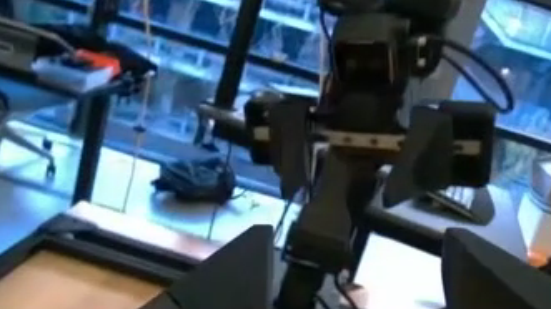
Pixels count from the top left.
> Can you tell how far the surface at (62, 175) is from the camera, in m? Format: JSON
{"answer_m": 3.107}
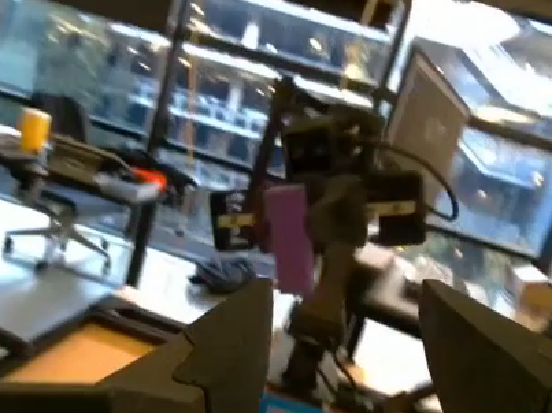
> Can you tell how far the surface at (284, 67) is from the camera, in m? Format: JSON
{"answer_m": 3.452}
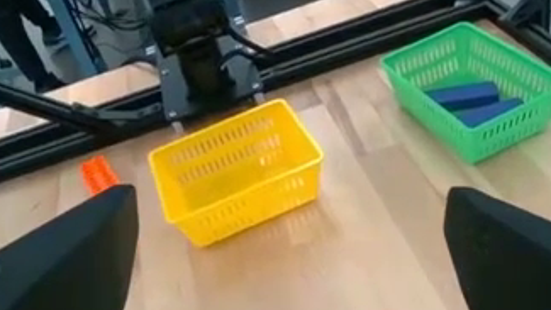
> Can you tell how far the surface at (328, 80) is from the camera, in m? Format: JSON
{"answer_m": 0.686}
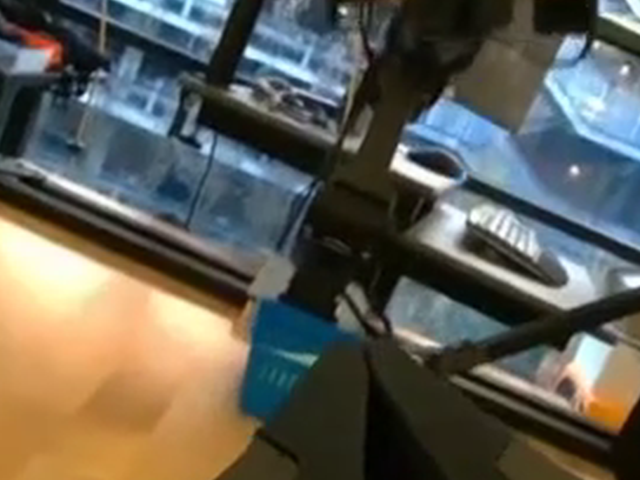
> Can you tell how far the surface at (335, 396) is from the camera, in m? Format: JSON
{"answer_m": 0.085}
